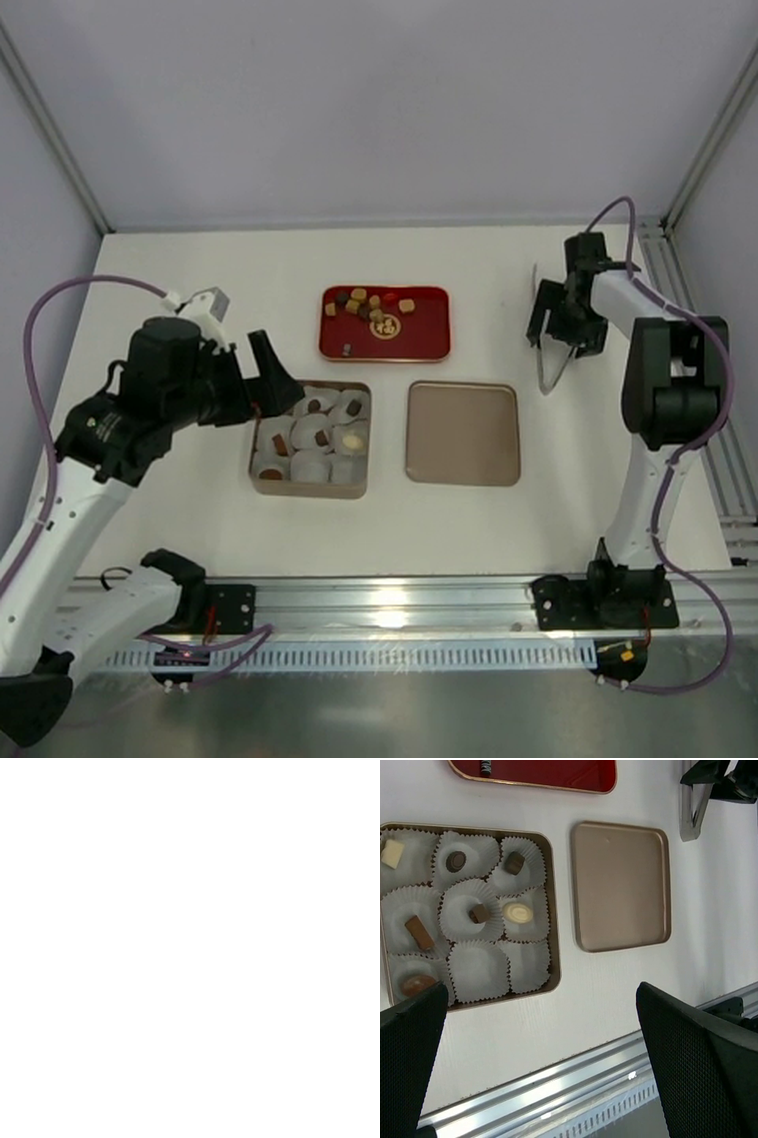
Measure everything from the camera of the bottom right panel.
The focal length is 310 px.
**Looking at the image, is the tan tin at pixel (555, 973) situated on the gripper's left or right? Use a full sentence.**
To grasp the tan tin at pixel (555, 973), the jaws have to slide right.

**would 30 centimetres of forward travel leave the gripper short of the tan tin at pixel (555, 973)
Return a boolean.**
false

